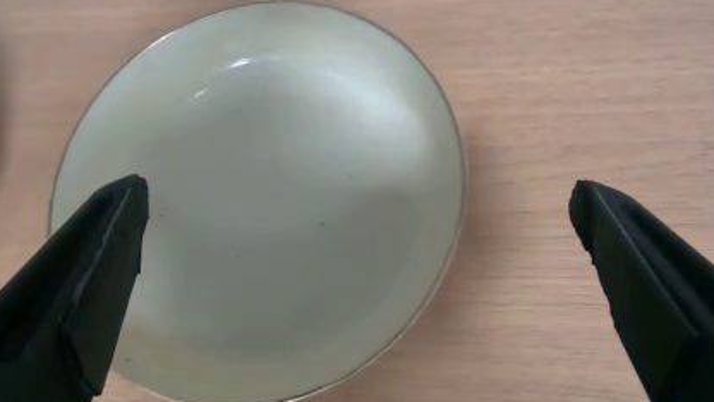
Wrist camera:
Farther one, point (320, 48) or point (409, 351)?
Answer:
Point (320, 48).
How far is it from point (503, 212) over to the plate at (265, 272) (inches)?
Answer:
3.3 inches.
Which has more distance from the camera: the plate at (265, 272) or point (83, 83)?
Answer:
Point (83, 83).
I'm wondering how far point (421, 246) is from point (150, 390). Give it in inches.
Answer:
3.8 inches.
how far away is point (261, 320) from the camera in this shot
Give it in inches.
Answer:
7.3 inches.
